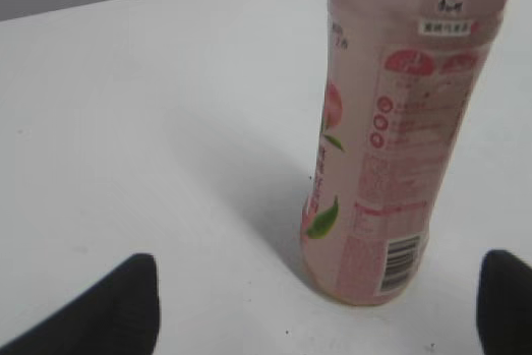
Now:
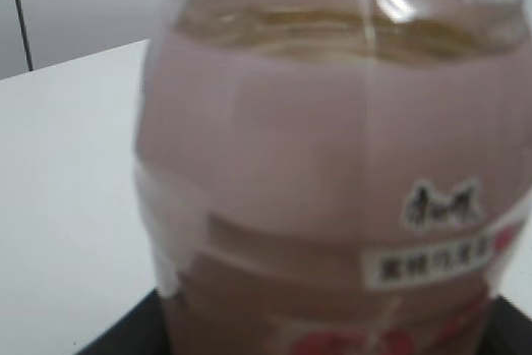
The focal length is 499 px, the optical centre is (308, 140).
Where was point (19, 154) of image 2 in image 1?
[203, 35]
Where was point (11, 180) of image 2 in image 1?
[200, 50]
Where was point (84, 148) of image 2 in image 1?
[245, 37]
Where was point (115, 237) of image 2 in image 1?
[267, 92]
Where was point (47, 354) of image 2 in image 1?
[231, 142]
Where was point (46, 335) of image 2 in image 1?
[230, 133]
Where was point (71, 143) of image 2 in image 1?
[236, 33]
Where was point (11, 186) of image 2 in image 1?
[201, 54]
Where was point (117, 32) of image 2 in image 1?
out of view
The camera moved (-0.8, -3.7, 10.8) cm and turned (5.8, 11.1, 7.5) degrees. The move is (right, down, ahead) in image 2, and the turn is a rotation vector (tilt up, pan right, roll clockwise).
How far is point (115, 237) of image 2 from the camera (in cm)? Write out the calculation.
Match in image 1: (267, 92)
Lens distortion: small
With the camera's turn undone = (267, 92) rotated by (-5.8, -11.1, -7.5) degrees = (165, 154)
Disparity in y = 154 - 237 = -83 px
Pixels from centre = 154 - 140 = 14 px
Depth = (focal length × move down - pixels from centre × move ahead) / disparity = (499 × (-3.7) - 14 × 10.8) / (-83) = (-1846.3 - 151.2) / (-83) = -1997.5 / (-83) = 24.1 cm
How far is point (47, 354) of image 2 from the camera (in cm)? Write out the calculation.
Match in image 1: (231, 142)
Lens distortion: small
With the camera's turn undone = (231, 142) rotated by (-5.8, -11.1, -7.5) degrees = (131, 211)
Disparity in y = 211 - 354 = -143 px
Pixels from centre = 211 - 140 = 71 px
Depth = (focal length × move down - pixels from centre × move ahead) / disparity = (499 × (-3.7) - 71 × 10.8) / (-143) = (-1846.3 - 766.8) / (-143) = -2613.1 / (-143) = 18.3 cm
